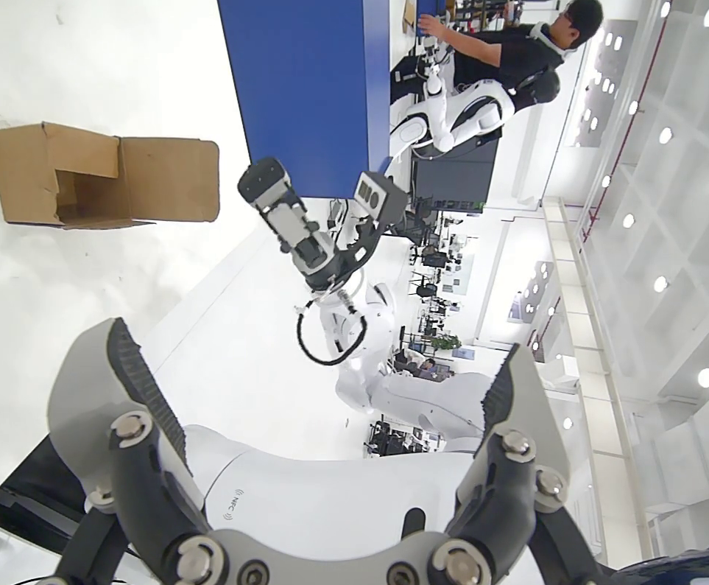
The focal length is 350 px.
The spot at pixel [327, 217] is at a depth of 124 in.
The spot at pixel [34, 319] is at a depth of 13 in.
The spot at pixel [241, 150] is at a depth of 26 in.
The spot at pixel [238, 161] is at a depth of 26 in.
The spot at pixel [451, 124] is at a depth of 91 in.
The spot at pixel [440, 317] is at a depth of 303 in.
